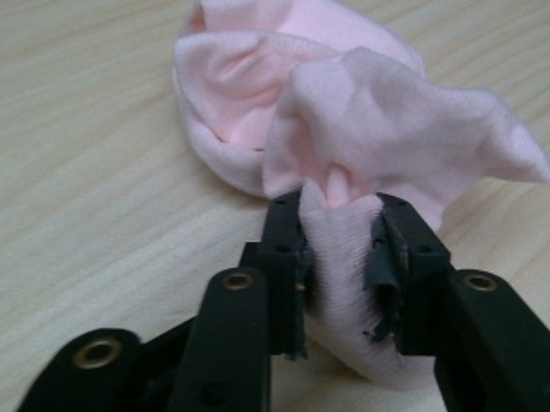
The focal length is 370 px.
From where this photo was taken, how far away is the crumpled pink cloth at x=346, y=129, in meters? 0.090
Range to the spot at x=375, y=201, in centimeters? 9.2
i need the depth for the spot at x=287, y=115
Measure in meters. 0.096
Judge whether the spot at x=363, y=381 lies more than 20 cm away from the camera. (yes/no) no
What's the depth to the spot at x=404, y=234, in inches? 3.1
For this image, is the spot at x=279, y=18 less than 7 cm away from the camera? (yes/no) no
